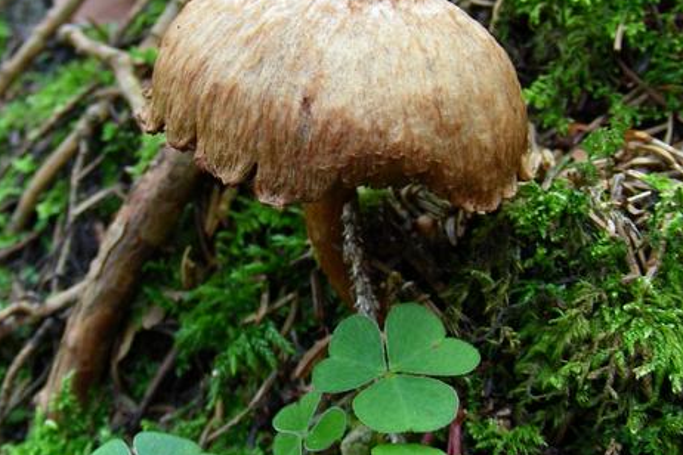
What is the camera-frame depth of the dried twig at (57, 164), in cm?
31.8
